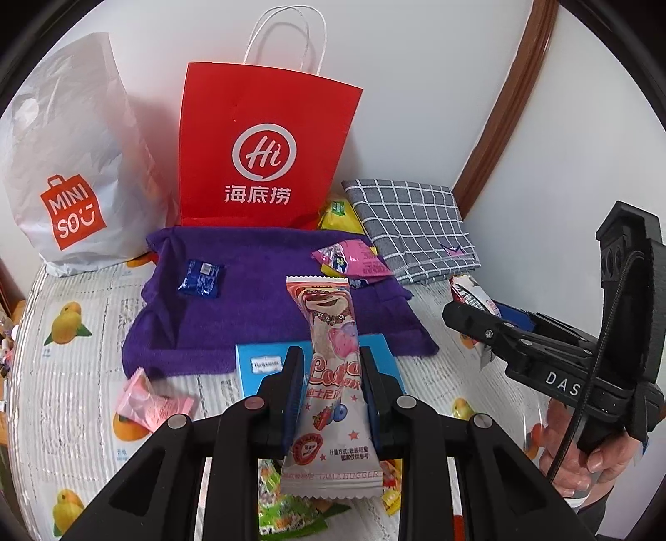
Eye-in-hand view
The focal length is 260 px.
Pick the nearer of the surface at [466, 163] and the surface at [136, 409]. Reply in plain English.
The surface at [136, 409] is nearer the lens.
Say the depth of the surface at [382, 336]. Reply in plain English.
Roughly 269 mm from the viewpoint.
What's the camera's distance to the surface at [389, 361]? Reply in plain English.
That's 246 mm.
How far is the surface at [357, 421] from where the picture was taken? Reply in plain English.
About 83 mm from the camera.
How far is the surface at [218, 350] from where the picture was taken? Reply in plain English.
Approximately 222 mm.
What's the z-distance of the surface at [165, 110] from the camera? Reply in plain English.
It's roughly 258 mm from the lens.
